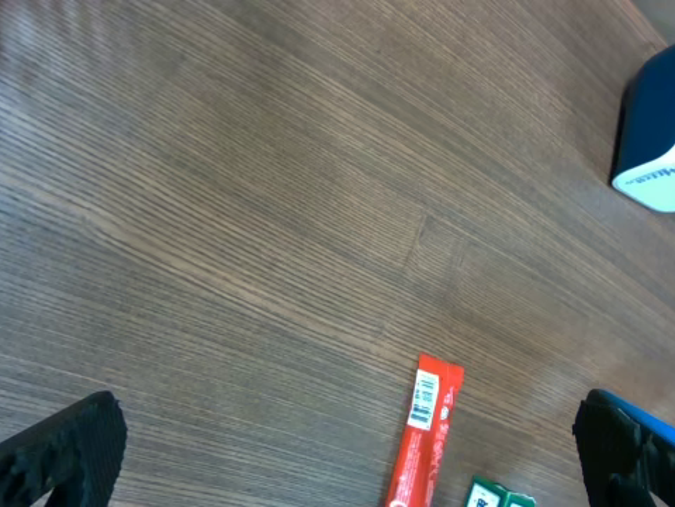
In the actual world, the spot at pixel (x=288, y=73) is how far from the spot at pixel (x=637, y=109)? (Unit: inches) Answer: 11.3 inches
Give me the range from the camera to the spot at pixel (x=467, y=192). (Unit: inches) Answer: 11.9 inches
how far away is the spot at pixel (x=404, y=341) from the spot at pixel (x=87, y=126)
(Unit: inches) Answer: 7.9 inches
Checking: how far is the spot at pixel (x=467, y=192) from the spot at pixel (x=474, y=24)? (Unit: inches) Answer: 4.7 inches
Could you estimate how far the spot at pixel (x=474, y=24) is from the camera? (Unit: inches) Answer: 12.4 inches
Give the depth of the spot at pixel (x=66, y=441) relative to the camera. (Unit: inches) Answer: 3.1 inches
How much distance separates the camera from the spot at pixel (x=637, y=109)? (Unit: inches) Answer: 14.0 inches
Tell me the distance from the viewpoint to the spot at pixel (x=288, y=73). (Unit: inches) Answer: 10.0 inches
